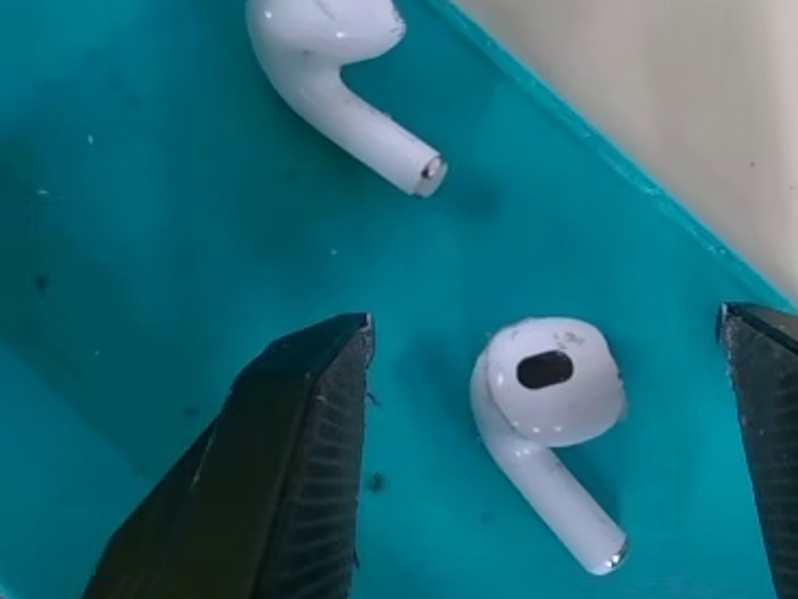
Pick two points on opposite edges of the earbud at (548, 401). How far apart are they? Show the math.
Real size ~ 2.6 cm
Edge pixels: (548, 317), (548, 524)
Size in pixels = 524 - 317 = 207 px
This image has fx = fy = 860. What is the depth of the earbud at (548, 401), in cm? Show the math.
Depth = focal length * real size / size in pixels = 860 * 2.6 / 207 = 10.8 cm
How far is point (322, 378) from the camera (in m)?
0.08
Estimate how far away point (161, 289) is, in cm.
12.1
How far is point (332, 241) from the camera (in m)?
0.12
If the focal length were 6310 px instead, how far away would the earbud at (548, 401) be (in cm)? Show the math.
Depth = focal length * real size / size in pixels = 6310 * 2.6 / 207 = 79.3 cm
